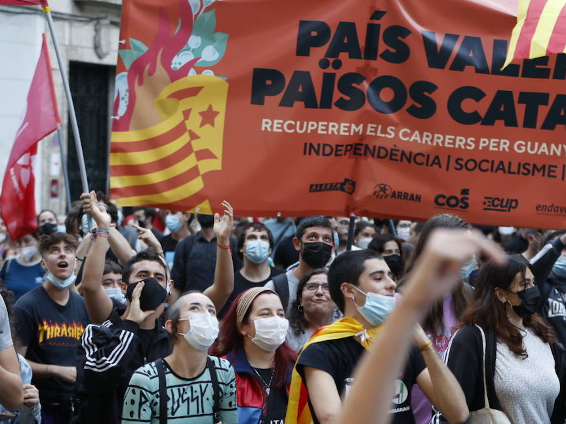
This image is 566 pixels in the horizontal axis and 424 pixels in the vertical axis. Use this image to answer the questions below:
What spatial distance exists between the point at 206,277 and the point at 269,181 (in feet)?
9.70

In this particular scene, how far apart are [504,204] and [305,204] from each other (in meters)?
1.16

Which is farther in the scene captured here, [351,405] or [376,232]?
[376,232]

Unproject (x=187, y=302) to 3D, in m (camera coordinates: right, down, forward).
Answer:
(-0.41, 0.39, 5.20)

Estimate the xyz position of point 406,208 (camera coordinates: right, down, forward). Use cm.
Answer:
(73, -2, 705)

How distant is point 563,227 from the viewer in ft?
23.1

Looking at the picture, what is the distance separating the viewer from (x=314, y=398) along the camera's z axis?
14.1 ft

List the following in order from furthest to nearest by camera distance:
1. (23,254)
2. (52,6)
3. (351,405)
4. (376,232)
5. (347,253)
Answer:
(52,6) > (376,232) > (23,254) > (347,253) > (351,405)

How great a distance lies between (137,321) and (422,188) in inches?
85.8

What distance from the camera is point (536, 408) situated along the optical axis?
512 centimetres

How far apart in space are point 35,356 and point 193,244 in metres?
3.54

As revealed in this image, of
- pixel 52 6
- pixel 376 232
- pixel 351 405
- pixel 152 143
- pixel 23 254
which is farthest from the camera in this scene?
pixel 52 6

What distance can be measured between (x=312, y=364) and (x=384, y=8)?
3.31 metres

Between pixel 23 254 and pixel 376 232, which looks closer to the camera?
pixel 23 254

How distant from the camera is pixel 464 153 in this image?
7063 millimetres

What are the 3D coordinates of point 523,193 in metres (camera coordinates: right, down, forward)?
(1.40, -0.11, 7.00)

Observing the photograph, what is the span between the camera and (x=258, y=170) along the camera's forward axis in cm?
698

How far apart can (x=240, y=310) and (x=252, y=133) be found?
1.62 metres

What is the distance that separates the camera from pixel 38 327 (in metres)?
6.69

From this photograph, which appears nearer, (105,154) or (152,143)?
(152,143)

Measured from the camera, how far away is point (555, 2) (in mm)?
6512

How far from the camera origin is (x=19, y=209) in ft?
30.9

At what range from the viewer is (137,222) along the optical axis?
14178 millimetres
